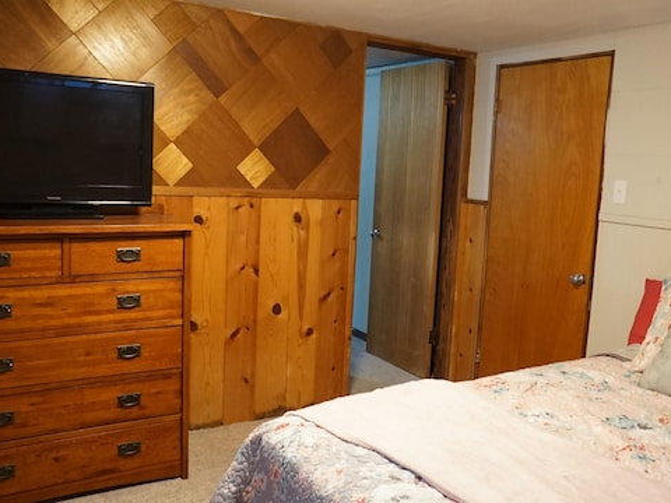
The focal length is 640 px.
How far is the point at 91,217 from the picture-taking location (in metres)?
2.70

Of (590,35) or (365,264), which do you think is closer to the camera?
(590,35)

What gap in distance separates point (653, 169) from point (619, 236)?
362 millimetres

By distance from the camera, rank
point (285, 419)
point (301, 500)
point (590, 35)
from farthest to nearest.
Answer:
point (590, 35) → point (285, 419) → point (301, 500)

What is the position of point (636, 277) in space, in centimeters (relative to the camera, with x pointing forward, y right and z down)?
(305, 145, 12)

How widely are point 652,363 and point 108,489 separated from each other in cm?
223

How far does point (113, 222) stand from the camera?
102 inches

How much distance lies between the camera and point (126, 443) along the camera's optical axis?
269cm

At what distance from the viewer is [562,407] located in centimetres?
208

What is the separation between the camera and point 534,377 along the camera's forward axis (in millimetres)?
2343

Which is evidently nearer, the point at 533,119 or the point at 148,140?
the point at 148,140

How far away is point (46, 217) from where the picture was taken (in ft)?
8.58

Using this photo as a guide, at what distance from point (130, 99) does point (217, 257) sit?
0.89 m

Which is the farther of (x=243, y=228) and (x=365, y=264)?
(x=365, y=264)

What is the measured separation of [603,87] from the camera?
317cm

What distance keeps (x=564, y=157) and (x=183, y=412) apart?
230cm

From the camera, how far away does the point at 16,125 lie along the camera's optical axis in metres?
2.57

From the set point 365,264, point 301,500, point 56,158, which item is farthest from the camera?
point 365,264

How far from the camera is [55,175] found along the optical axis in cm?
267

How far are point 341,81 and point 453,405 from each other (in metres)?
2.12

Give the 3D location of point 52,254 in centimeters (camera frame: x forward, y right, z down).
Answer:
(246, -107, 1)

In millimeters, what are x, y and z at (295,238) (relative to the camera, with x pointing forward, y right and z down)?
(3496, -216, -72)

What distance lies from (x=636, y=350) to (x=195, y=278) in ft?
6.78
